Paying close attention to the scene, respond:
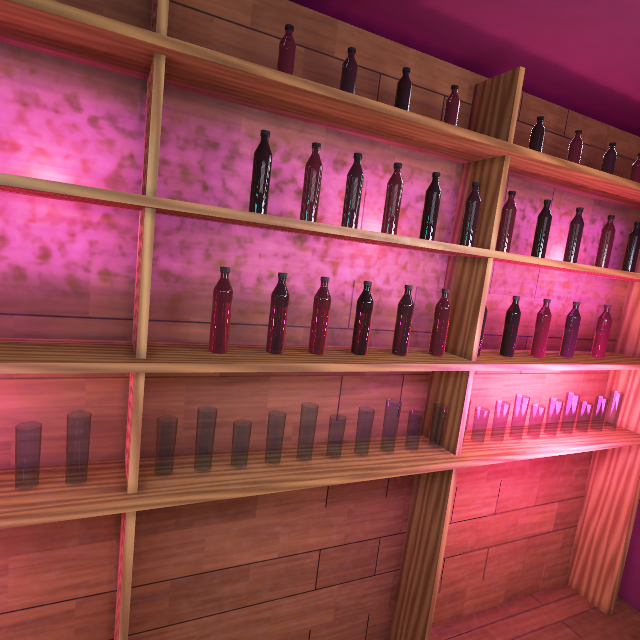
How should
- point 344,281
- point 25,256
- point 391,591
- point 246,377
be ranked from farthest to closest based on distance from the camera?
point 391,591 → point 344,281 → point 246,377 → point 25,256

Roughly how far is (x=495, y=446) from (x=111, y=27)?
230.4 centimetres

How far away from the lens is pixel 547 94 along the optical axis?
2.336 meters

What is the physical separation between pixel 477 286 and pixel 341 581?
5.327 ft

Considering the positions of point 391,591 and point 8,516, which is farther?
point 391,591

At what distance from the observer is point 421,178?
2.052m

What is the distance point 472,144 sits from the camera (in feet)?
5.939

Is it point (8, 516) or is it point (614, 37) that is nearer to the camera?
point (8, 516)

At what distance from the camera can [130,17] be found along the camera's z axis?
146.3 cm

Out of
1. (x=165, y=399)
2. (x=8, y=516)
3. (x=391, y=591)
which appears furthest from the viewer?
(x=391, y=591)

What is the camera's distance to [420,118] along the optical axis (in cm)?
162.7

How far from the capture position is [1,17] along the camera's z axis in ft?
3.860

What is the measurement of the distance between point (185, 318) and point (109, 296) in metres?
0.276

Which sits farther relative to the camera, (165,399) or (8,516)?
(165,399)

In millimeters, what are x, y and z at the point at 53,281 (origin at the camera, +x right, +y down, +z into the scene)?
(-900, -130, 1499)

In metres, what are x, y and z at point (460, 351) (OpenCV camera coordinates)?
(0.662, 0.148, 2.091)

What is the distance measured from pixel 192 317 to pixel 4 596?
3.946 ft

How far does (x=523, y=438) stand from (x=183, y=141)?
2.223 metres

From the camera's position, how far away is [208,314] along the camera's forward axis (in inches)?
68.52

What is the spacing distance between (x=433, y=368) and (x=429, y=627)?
1.383 meters

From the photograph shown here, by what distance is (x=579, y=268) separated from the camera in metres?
2.145

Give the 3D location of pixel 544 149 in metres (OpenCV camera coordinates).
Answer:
(1.188, -0.902, 2.347)

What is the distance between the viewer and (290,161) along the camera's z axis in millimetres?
1775
